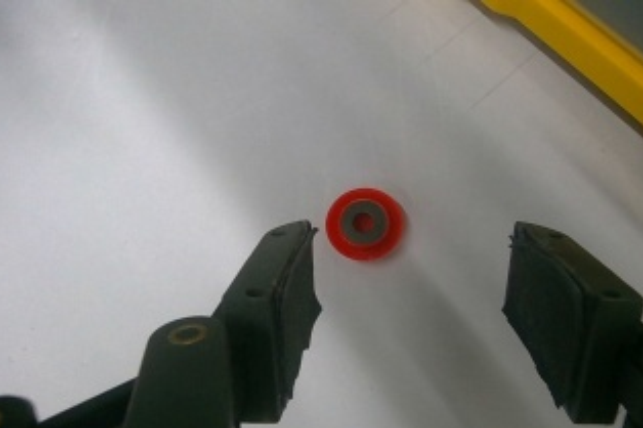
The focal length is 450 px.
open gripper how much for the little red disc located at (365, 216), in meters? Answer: About 0.029 m.
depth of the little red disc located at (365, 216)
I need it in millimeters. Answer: Its depth is about 171 mm.
